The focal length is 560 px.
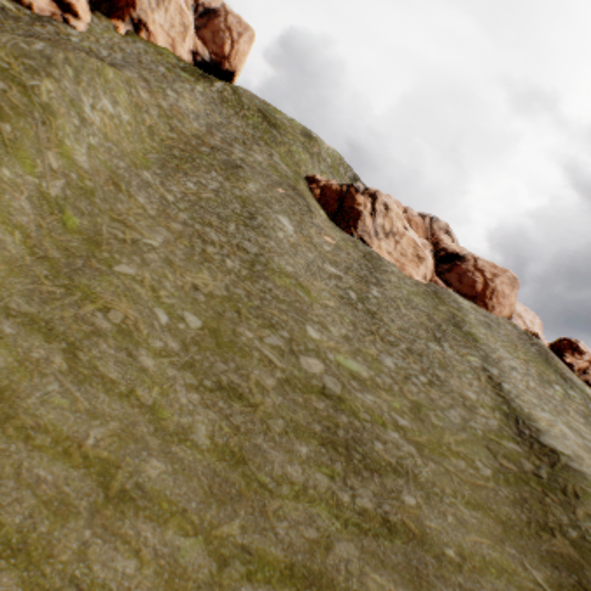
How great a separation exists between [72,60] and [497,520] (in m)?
33.5

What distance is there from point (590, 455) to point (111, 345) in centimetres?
2538

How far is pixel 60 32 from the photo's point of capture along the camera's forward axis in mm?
52986

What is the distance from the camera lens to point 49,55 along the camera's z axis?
3160cm

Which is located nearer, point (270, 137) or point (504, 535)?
point (504, 535)

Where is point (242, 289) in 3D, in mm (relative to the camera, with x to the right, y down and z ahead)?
(-2538, -472, 28785)

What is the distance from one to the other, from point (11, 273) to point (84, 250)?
4.41m

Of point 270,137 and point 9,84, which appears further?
point 270,137

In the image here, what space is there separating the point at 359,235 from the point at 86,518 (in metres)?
43.0

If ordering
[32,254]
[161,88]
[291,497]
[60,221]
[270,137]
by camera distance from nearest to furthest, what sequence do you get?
[291,497] < [32,254] < [60,221] < [161,88] < [270,137]

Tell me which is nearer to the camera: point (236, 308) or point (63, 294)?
point (63, 294)

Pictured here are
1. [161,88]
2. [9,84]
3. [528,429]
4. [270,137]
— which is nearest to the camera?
[9,84]

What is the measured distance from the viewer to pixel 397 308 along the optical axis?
39.3 metres

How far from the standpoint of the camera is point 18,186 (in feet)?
74.4

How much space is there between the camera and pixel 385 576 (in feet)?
51.3

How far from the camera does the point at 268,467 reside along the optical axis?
59.2ft

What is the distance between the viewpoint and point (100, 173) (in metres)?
28.9

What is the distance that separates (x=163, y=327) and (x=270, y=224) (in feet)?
58.5

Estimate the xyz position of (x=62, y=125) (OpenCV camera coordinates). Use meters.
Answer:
(-11.29, -8.51, 27.91)

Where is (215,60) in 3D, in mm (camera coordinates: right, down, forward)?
(-10374, -31741, 73261)

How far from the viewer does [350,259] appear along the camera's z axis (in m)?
44.9

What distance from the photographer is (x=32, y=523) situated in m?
12.2

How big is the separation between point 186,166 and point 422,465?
27357 mm
